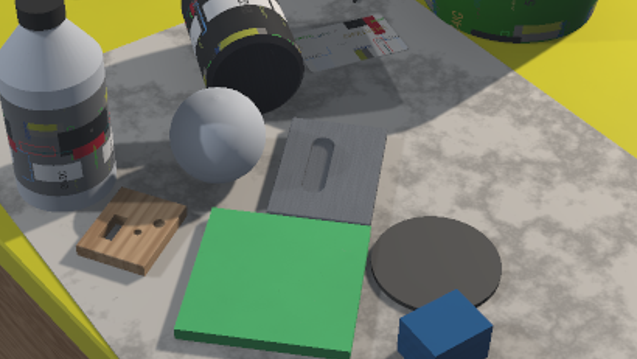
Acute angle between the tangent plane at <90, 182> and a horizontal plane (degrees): 90
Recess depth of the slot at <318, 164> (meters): 0.005
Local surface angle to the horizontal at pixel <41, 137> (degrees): 90
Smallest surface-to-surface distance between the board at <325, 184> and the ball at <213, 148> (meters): 0.016
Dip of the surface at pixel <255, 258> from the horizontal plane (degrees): 0
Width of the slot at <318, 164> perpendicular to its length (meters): 0.016
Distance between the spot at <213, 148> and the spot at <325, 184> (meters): 0.087
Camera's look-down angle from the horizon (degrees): 42
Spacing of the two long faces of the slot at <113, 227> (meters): 0.010
